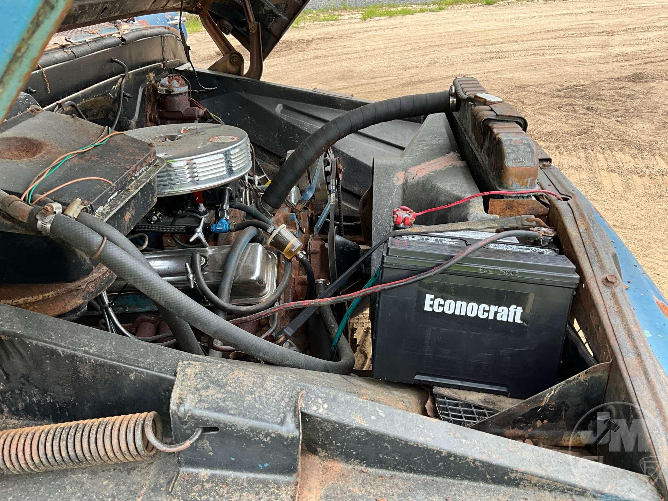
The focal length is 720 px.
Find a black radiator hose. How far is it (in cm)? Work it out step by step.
Location: (184, 302)
Edge pixels: (0, 193), (347, 372)
Span in pixels = sqrt((347 - 0)**2 + (372 - 193)**2) = 390 px
True span ~ 47.9 cm
Distance from the camera = focal length * true span / span in pixels = 720 * 47.9 / 390 = 88.4 cm
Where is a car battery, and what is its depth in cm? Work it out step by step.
Location: (472, 313)
Edge pixels: (374, 315), (566, 313)
Span in pixels = sqrt((566 - 374)**2 + (315 - 313)**2) = 192 px
True span ~ 26.5 cm
Distance from the camera = focal length * true span / span in pixels = 720 * 26.5 / 192 = 99.4 cm
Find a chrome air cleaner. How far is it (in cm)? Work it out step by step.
Location: (197, 155)
Edge pixels: (125, 133), (251, 157)
Span in pixels = sqrt((251 - 125)**2 + (157 - 133)**2) = 128 px
True span ~ 21.6 cm
Distance from the camera = focal length * true span / span in pixels = 720 * 21.6 / 128 = 121.5 cm
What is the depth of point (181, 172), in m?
1.163
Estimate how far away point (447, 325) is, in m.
1.002
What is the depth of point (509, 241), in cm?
103.9
